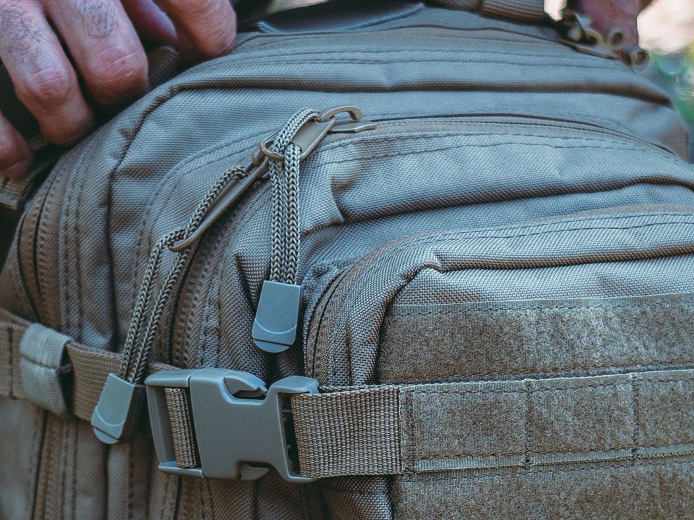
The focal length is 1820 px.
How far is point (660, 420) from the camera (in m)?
0.560
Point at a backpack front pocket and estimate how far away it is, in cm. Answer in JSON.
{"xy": [567, 397], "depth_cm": 55.0}
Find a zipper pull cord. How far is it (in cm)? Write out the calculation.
Position in the image: (183, 234)
Endpoints: (117, 371), (315, 110)
Span in the image = √((315 - 117)² + (371 - 110)²) = 328 px
Real span ≈ 10.2 cm
Distance from the camera = focal length · real span / span in the image = 1820 · 10.2 / 328 = 56.6 cm
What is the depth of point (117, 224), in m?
0.585
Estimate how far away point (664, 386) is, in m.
0.559
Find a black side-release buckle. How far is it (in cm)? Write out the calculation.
Position in the image: (227, 422)
Endpoints: (149, 409), (291, 434)
Span in the image = √((291 - 149)² + (434 - 409)²) = 144 px
Real span ≈ 4.4 cm
Distance from the camera = focal length · real span / span in the image = 1820 · 4.4 / 144 = 55.6 cm
